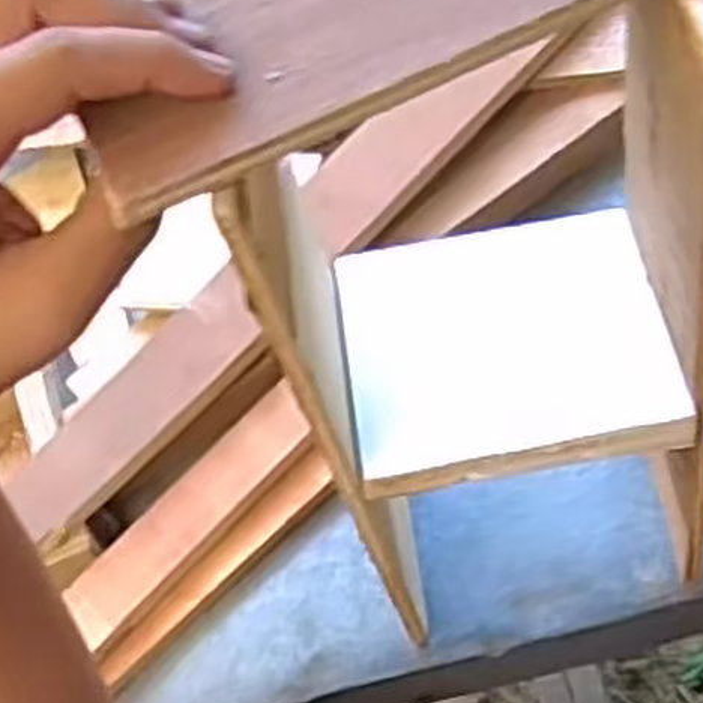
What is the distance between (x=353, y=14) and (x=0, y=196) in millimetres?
117

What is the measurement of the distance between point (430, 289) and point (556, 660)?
0.21 m

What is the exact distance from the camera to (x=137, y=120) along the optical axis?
33.1 centimetres

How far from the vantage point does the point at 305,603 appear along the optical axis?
0.59 meters

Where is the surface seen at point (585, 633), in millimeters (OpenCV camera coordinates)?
(118, 142, 550)

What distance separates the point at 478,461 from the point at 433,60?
167 millimetres

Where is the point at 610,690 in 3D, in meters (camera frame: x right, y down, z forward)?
(0.251, 0.329, 1.055)

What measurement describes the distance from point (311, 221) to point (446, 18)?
0.34 meters

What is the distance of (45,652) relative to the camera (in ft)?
1.17

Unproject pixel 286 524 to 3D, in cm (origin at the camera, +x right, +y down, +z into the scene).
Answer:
(-3.6, 9.7, 61.7)

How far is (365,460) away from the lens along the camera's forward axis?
434 mm

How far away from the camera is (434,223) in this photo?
67.8cm

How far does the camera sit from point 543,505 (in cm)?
60.1

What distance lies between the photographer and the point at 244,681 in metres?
0.57

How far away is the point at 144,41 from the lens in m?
0.31

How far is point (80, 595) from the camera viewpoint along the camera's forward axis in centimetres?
59.0
